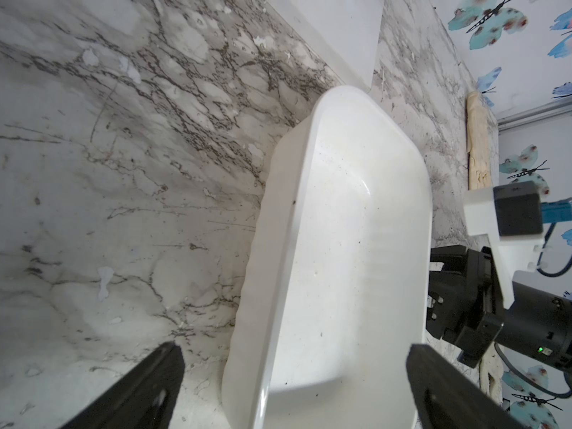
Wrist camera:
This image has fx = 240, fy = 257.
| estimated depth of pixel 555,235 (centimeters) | 59 |
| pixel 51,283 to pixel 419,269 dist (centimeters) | 25 |
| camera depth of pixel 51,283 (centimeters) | 12 |
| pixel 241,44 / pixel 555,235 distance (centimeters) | 84 |
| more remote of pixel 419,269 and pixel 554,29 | pixel 554,29 |
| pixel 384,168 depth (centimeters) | 24 |
